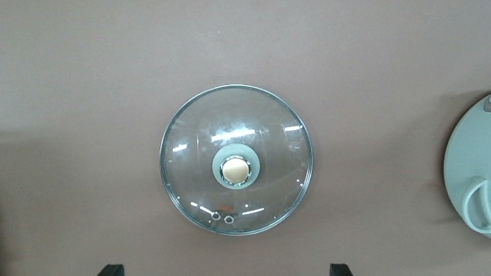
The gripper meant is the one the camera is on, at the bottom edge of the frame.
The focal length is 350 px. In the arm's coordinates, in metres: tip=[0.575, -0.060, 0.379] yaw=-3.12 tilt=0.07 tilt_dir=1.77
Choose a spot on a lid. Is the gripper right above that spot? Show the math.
Lid: at (236, 152)
Where the gripper would land: (240, 144)
Error right in the image ≈ -0.007 m
Error up in the image ≈ -0.011 m
Image right, in the arm's axes = (cos(yaw), sin(yaw)) = (cos(-3.12), sin(-3.12)) = (-1.000, -0.022)
Image up, in the arm's axes = (-sin(yaw), cos(yaw)) = (0.022, -1.000)
Move = error right × image right + error up × image up = -0.007 × (-1.000, -0.022) + (-0.011) × (0.022, -1.000) = (0.007, 0.011) m
Goal = tip + move = (0.575, -0.060) + (0.007, 0.011) = (0.582, -0.049) m
Length of the move = √(0.007² + 0.011²) = 0.013 m
Lined up (within 0.02 m)? 0.013 < 0.02, so yes
